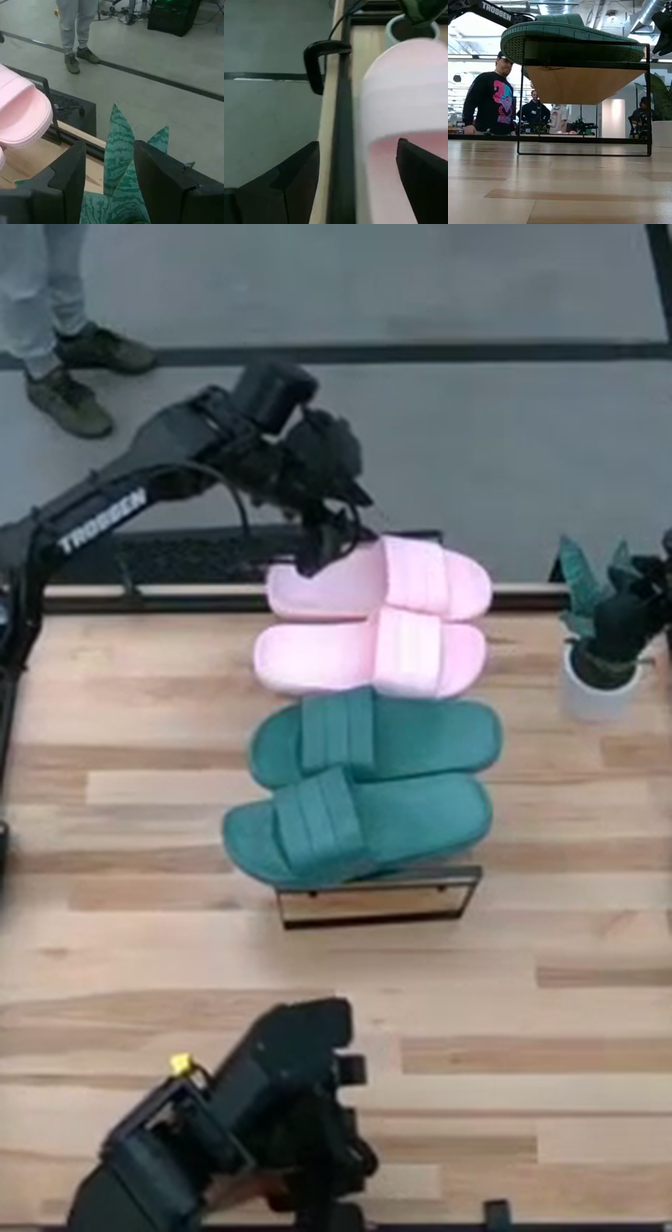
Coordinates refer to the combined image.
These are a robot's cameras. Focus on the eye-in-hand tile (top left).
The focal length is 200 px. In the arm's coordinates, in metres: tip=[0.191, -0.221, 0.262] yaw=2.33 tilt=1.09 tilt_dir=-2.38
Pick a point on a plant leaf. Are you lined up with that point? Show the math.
Plant leaf: pixel (118, 156)
Where the gripper would land if it went straight down: (102, 211)
Offset right in the image ≈ 0.020 m
Offset up in the image ≈ 0.056 m
Image right, in the arm's axes = (cos(yaw), sin(yaw)) = (cos(2.33), sin(2.33)) = (-0.688, 0.725)
Image up, in the arm's axes = (-sin(yaw), cos(yaw)) = (-0.725, -0.688)
Move = offset right * image right + offset up * image up = 0.020 * (-0.688, 0.725) + 0.056 * (-0.725, -0.688) = (-0.054, -0.024) m
Target = tip + move = (0.191, -0.221) + (-0.054, -0.024) = (0.137, -0.245) m
Length of the move = sqrt((-0.054)^2 + (-0.024)^2) = 0.059 m
Lined up (within 0.02 m)? 0.059 >= 0.02, so no
